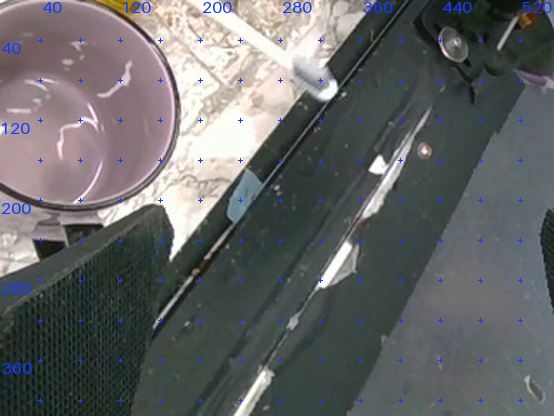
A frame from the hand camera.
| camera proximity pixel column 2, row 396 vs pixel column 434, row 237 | Pixel column 2, row 396 |
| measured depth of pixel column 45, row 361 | 0.11 meters |
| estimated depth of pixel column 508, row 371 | 0.49 meters |
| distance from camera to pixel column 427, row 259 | 0.47 meters |
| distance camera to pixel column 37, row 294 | 0.10 meters |
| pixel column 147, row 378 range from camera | 0.37 meters |
